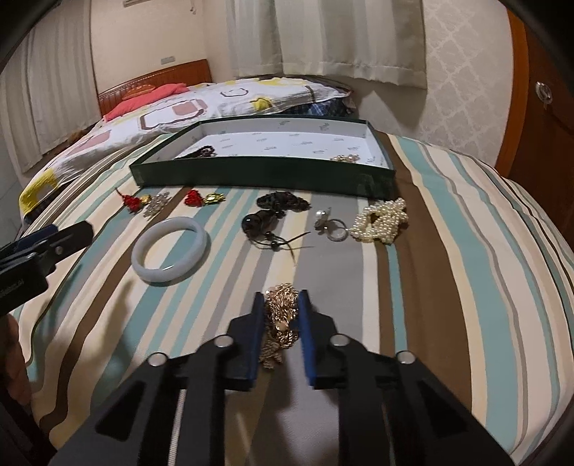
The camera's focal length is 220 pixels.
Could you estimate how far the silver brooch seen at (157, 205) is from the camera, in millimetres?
Around 219 millimetres.
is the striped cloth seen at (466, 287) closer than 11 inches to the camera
yep
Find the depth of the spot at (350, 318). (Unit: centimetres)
Maybe 12.0 centimetres.
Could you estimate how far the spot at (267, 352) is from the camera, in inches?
That's 4.2 inches.
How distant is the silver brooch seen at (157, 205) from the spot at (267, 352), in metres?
That's roughly 0.202 metres.
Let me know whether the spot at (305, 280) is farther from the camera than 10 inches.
nope
